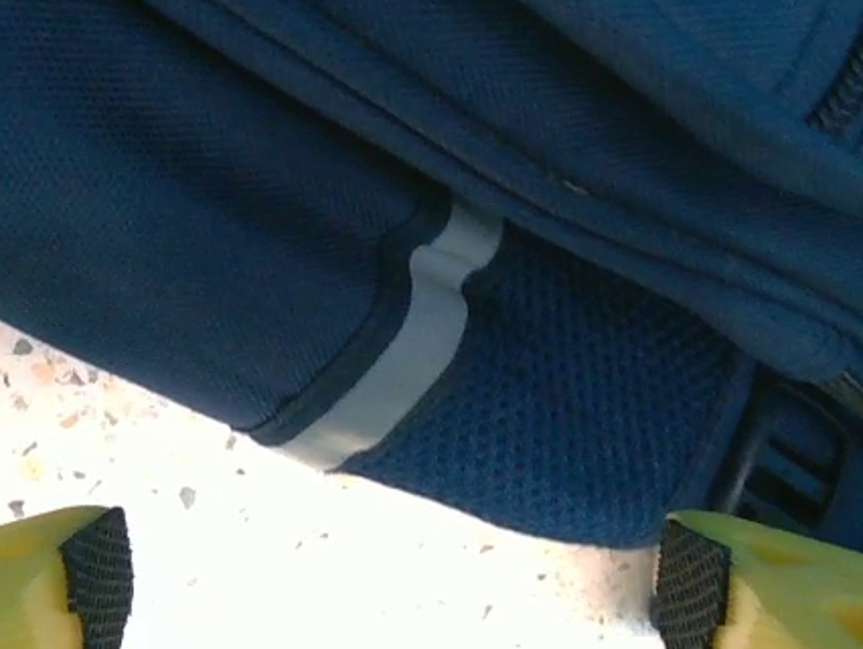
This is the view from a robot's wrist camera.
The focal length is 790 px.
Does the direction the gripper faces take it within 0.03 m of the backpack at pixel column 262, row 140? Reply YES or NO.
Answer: NO
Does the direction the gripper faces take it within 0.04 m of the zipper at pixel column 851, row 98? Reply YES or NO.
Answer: NO
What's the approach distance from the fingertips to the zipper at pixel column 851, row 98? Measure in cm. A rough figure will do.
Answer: 4 cm
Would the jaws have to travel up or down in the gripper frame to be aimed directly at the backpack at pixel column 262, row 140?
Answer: up
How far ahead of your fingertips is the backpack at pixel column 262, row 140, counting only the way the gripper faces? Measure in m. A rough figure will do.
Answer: 0.03 m
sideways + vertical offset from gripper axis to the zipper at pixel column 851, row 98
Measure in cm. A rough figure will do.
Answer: 6 cm right and 4 cm up
